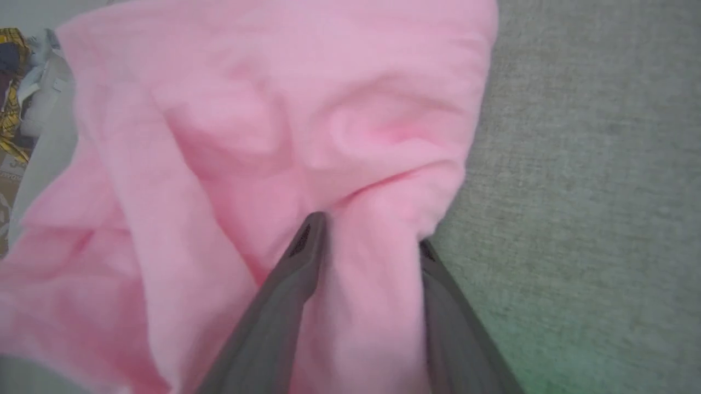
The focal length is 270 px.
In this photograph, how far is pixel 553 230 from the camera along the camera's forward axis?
0.08 metres

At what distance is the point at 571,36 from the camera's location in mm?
94

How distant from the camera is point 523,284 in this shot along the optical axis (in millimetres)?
84

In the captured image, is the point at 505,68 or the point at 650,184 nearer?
the point at 650,184

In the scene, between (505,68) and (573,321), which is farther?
(505,68)

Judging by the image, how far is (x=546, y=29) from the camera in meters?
0.10

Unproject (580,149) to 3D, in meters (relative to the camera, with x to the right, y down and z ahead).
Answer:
(0.074, -0.015, 0.085)

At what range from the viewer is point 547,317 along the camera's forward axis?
80 millimetres

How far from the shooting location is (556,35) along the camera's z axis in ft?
0.32

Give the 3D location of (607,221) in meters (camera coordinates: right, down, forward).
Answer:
(0.077, 0.008, 0.078)

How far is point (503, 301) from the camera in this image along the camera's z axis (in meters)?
0.09

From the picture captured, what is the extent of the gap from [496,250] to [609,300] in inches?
1.25

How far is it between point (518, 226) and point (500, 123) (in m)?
0.04

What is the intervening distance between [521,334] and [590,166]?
5.7cm

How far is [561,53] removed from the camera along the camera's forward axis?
9.4cm

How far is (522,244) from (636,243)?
0.097ft

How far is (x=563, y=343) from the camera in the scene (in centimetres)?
7.7

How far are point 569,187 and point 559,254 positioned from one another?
2.1 cm

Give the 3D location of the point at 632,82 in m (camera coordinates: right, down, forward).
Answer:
(0.091, -0.037, 0.083)

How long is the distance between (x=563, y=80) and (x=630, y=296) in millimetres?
71
